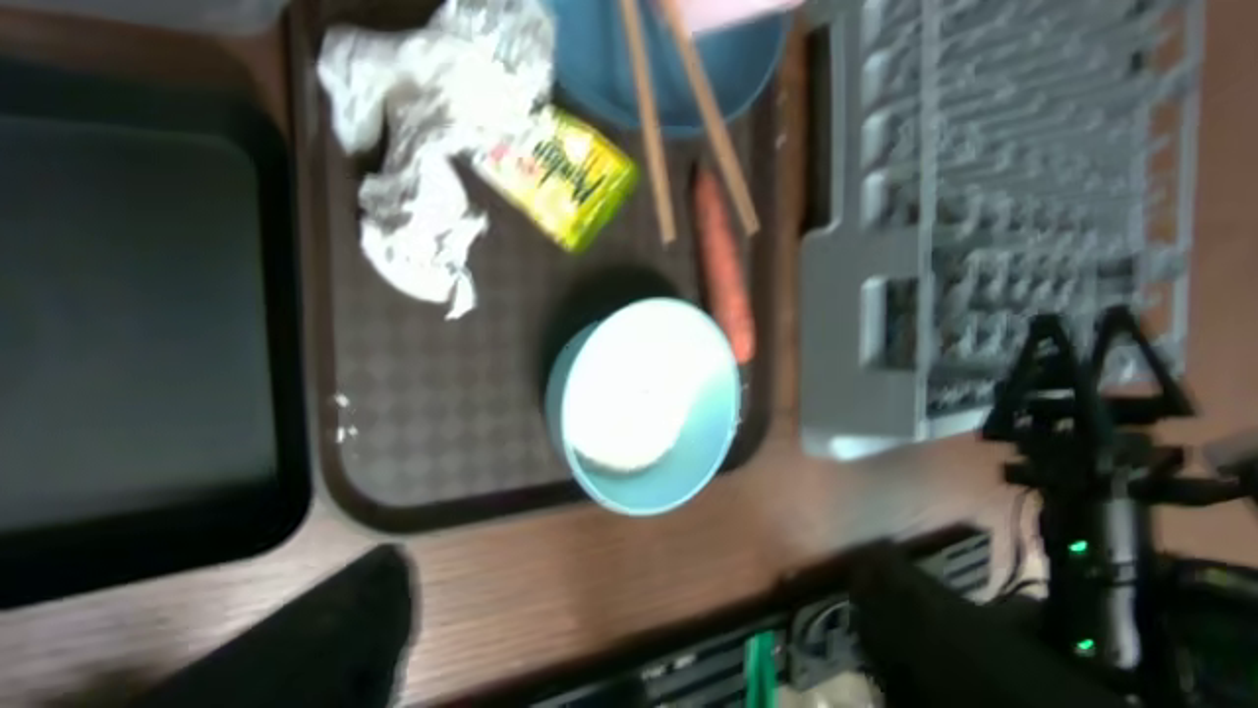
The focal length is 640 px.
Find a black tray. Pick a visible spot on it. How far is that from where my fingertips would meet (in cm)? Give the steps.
Where the fingertips would meet: at (627, 581), depth ~ 9.5 cm
Black tray: at (136, 295), depth ~ 25.8 cm
Ahead = object depth - fingertip depth = 25.8 - 9.5 = 16.3 cm
Right of the fingertips ~ -20.2 cm
Down from the fingertips ~ -5.8 cm
Total distance = sqrt(ahead**2 + right**2 + down**2) = sqrt(16.3**2 + (-20.2)**2 + (-5.8)**2) = 26.6 cm
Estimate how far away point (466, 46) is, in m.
0.277
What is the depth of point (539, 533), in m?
0.373
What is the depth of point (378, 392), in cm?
31.4
